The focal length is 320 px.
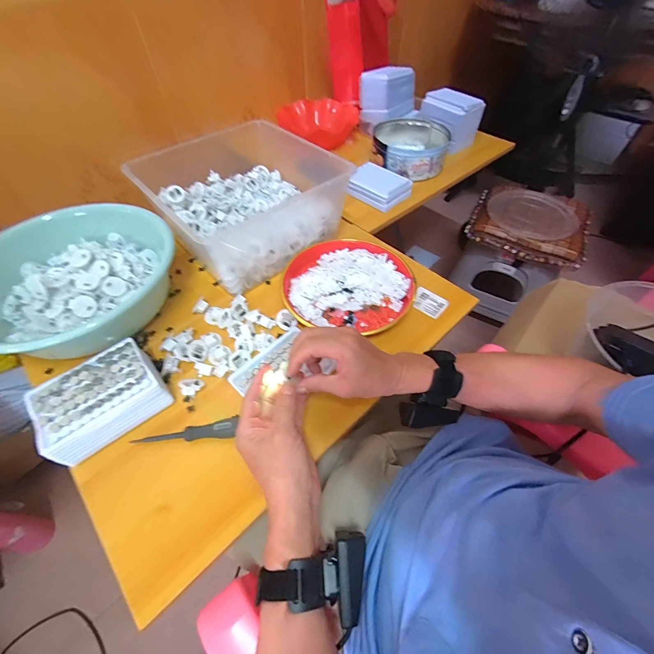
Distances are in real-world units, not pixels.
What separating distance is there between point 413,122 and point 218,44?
49.4 cm

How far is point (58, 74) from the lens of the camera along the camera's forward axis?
1.964 feet

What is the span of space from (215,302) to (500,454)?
46.9 cm

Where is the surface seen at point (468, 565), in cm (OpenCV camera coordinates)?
(11.5, 19.4, 25.9)

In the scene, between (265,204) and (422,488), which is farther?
(265,204)

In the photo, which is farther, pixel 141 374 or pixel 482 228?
pixel 482 228

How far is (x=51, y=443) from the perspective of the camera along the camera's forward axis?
0.35 meters

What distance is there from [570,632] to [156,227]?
0.62 metres

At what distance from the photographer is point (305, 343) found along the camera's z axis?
13.45 inches

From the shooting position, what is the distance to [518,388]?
14.39 inches

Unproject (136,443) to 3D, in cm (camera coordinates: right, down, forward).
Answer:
(-23.1, 14.2, 38.7)

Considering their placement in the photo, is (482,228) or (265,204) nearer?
(265,204)

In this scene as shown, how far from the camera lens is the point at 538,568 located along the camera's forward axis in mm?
221

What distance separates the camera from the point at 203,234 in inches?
21.78

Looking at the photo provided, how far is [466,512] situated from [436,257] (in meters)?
1.11

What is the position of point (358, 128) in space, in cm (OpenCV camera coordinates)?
(9.0, -56.4, 90.5)

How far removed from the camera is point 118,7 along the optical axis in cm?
56.6

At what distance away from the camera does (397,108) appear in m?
0.78

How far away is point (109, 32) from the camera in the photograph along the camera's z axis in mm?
588

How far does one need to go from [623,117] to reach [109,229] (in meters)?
1.77

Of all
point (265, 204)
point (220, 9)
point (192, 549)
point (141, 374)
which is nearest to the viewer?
point (192, 549)

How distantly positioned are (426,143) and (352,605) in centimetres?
91.6

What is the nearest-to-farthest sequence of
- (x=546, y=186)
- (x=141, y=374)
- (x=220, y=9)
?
(x=141, y=374), (x=220, y=9), (x=546, y=186)
